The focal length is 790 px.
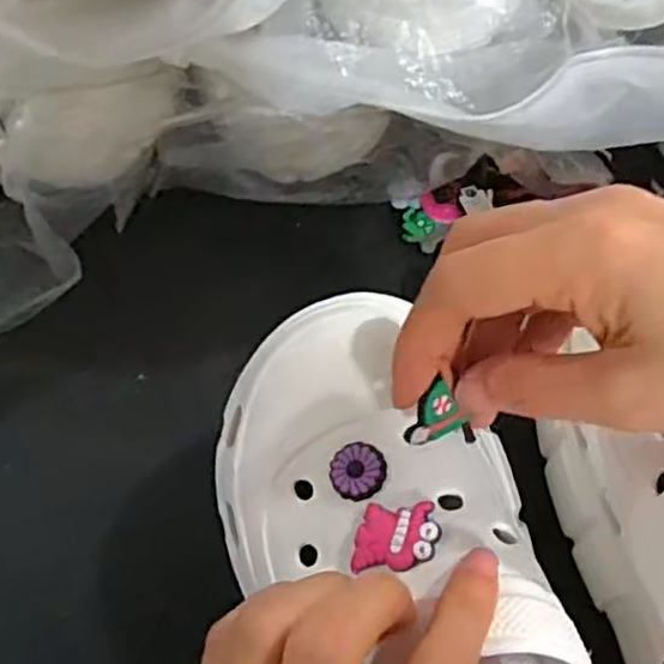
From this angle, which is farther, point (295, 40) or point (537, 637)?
point (295, 40)

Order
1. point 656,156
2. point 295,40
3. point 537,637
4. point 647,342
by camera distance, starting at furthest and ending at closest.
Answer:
point 656,156 > point 295,40 > point 537,637 > point 647,342

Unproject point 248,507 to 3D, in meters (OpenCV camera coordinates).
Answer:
(-0.029, 0.064, 0.282)

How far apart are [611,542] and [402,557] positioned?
0.10 metres

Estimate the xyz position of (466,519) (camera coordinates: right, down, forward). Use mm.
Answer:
(44, 62, 247)

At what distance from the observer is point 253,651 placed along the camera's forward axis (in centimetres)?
20.6

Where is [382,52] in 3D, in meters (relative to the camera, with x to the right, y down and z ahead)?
(0.022, -0.108, 0.320)

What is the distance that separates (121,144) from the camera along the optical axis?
1.322 ft

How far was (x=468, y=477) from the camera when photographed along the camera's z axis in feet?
0.84

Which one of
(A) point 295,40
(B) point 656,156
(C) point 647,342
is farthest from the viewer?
(B) point 656,156

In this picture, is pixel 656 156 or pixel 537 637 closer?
pixel 537 637

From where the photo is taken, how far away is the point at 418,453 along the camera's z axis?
0.26 meters

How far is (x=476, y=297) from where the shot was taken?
0.22m

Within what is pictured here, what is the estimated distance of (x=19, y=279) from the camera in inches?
17.24

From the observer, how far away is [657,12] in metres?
0.33

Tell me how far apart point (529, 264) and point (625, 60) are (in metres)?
0.17

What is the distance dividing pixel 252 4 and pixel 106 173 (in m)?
0.13

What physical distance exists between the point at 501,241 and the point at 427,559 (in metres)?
0.10

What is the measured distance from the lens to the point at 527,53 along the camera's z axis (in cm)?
31.6

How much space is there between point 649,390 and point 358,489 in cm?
10.3

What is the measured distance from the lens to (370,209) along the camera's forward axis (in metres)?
0.44

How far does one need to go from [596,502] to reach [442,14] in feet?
0.64
